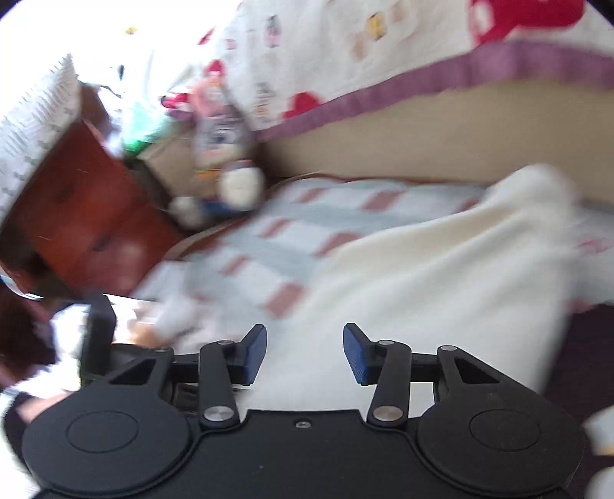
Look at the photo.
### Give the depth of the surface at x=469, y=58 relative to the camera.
23.2 cm.

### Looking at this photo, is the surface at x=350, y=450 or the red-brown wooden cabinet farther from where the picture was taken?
The red-brown wooden cabinet.

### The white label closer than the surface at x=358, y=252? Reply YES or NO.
No white label in this image.

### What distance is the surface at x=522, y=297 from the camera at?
22.0 cm.

